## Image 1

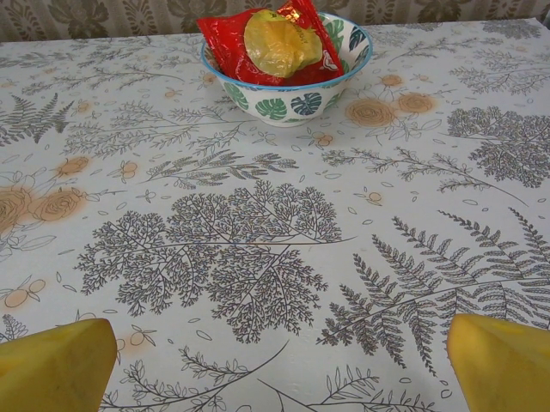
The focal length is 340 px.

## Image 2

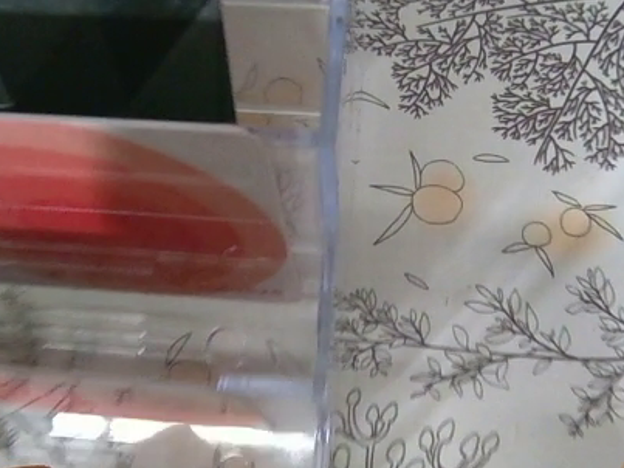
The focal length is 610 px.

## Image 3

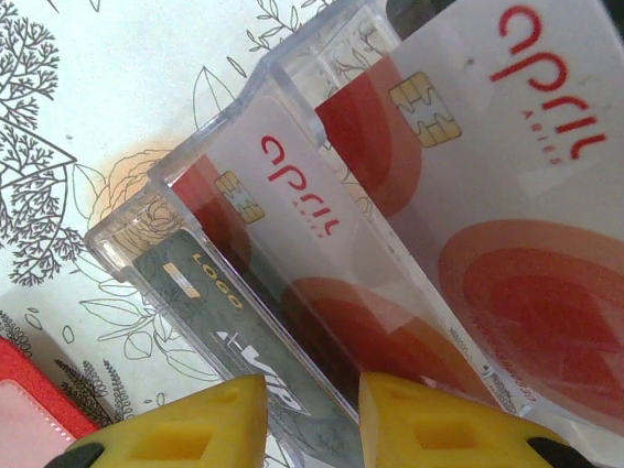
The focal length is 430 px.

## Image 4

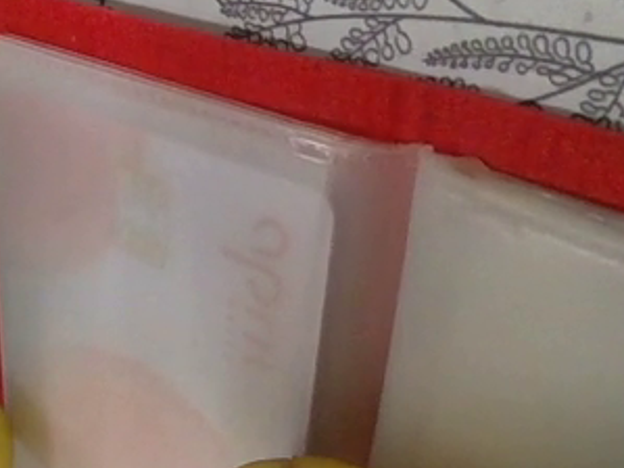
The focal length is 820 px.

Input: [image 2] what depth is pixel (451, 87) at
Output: roughly 14.0 cm
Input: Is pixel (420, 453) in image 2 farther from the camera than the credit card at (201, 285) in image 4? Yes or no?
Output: yes
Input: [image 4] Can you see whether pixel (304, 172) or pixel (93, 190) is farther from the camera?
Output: pixel (93, 190)
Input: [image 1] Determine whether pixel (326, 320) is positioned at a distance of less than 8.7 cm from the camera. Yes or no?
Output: no
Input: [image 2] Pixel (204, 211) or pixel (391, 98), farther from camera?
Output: pixel (391, 98)
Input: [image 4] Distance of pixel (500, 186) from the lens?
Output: roughly 7.4 cm
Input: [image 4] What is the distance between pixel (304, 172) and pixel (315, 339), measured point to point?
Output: roughly 1.8 cm
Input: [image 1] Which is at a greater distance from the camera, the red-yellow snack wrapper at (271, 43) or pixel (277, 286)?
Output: the red-yellow snack wrapper at (271, 43)
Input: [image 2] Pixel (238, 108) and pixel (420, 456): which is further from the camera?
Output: pixel (420, 456)
